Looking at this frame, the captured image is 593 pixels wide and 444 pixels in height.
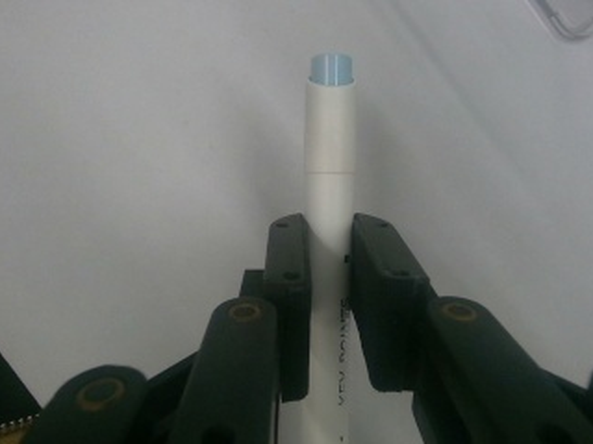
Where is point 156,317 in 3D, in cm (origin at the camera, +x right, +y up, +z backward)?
(-4.8, -3.3, -13.7)

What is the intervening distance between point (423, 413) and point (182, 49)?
0.431 feet

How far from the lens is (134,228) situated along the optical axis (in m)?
0.137

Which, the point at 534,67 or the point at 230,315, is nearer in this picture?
the point at 230,315

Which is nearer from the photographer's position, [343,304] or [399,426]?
[343,304]

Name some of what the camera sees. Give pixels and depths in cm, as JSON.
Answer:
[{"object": "white pen", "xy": [330, 158], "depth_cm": 8.3}]

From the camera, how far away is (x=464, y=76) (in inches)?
5.56

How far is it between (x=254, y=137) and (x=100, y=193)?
56 mm

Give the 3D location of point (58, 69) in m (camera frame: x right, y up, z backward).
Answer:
(-0.083, 0.053, -0.137)

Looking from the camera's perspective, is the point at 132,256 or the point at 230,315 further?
the point at 132,256

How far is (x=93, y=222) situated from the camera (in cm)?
13.6

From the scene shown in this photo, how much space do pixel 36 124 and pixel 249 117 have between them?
7.4cm

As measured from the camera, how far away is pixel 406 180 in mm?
141

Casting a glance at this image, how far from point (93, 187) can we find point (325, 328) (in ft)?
0.314

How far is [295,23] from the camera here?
0.460ft

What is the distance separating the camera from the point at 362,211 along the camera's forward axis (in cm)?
14.0

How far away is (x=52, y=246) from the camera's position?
136 mm

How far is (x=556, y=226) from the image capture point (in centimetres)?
14.1
